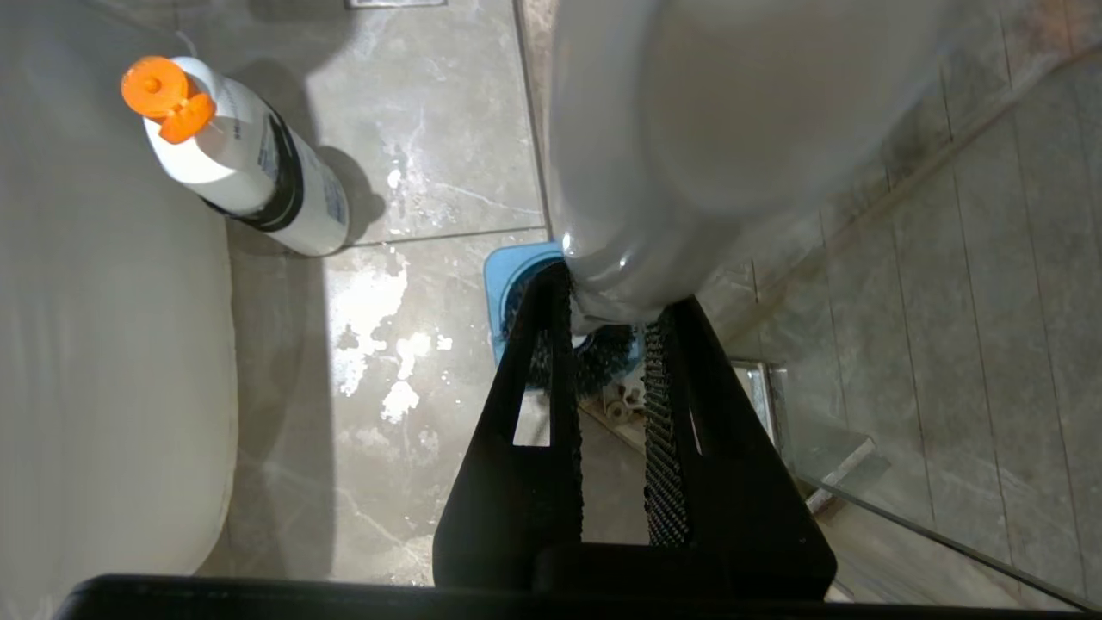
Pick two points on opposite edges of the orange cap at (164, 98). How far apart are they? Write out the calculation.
True size ≈ 2.9 cm
Endpoints: (147, 117), (187, 76)
Apparent size = √((187 − 147)² + (117 − 76)²) = 57 px
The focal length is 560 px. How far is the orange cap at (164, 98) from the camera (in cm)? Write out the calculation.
Distance = focal length × true size / apparent size = 560 × 2.9 / 57 = 28.5 cm
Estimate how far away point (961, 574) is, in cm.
56.9
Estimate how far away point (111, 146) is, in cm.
38.0
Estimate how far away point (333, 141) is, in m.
0.538
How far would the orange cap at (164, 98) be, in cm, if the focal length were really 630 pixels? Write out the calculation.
Distance = focal length × true size / apparent size = 630 × 2.9 / 57 = 32.1 cm
